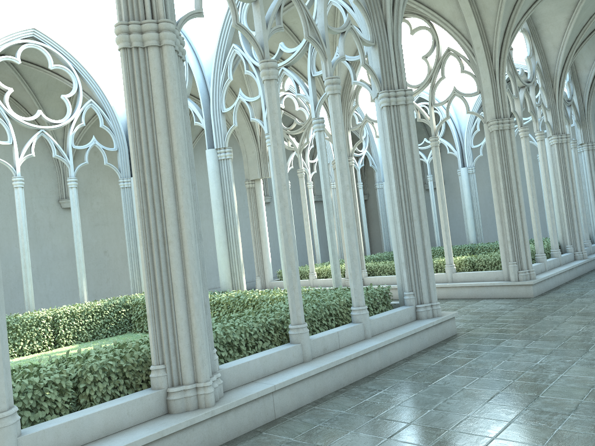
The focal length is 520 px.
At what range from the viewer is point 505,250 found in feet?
39.0

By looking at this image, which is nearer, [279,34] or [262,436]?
[262,436]

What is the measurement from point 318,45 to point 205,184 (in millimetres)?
14714

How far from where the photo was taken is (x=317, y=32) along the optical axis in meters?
7.26

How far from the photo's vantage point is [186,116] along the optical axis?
17.2 ft

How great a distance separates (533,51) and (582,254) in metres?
6.02

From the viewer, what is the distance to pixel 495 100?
11.8 meters

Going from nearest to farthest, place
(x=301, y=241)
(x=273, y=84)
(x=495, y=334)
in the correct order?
(x=273, y=84) → (x=495, y=334) → (x=301, y=241)

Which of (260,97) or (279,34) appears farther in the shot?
(279,34)

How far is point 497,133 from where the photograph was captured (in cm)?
1175

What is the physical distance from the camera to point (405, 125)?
835cm

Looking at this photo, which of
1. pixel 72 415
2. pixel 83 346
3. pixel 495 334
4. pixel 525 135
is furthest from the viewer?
pixel 525 135

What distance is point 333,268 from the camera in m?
9.53

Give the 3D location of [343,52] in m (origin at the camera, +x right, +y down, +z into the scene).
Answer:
(0.69, -2.55, 7.70)

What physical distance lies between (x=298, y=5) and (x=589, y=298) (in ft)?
26.7

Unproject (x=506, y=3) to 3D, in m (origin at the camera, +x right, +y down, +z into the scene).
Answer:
(4.58, -4.81, 11.31)

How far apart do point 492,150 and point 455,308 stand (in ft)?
12.6

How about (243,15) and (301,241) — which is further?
(301,241)

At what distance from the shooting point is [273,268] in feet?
77.8

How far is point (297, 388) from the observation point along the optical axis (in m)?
5.61

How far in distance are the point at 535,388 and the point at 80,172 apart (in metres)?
16.0

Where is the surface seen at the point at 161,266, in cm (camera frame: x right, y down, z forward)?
(-128, 41, 485)

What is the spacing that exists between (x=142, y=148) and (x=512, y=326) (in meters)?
6.68
